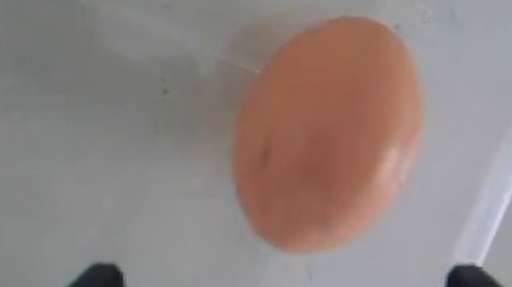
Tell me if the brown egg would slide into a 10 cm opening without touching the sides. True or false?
True.
